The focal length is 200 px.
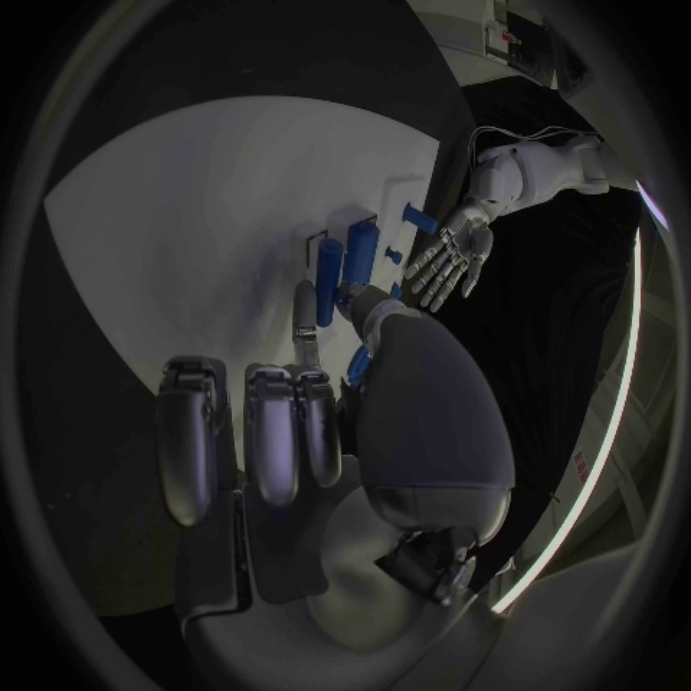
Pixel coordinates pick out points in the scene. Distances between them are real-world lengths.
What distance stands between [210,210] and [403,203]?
0.269 m

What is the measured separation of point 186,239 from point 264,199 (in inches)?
2.11

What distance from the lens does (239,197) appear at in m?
0.095

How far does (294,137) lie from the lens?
0.320 feet

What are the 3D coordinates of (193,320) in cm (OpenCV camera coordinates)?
(-10.1, -1.4, 11.0)

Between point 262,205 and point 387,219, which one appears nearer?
point 262,205

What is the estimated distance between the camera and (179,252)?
0.082m

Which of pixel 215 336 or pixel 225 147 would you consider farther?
pixel 215 336

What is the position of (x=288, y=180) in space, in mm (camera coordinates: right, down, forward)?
(-37, -92, 114)

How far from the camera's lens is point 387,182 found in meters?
0.196

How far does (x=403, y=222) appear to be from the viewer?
292 mm

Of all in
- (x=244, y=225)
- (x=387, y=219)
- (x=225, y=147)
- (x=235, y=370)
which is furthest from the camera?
(x=387, y=219)

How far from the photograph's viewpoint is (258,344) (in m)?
0.173

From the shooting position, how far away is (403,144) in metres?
0.185

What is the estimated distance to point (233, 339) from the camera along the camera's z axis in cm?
14.7

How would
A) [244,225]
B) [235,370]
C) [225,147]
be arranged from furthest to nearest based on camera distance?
[235,370] > [244,225] > [225,147]

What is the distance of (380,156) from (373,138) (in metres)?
0.023

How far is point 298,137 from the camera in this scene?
0.100 m

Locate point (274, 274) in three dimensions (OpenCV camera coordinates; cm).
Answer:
(-5.5, -4.7, 14.9)

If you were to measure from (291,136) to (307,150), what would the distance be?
1.7 centimetres

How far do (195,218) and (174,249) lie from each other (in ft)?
0.060

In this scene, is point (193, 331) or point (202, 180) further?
point (193, 331)

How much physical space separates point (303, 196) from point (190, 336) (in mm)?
117
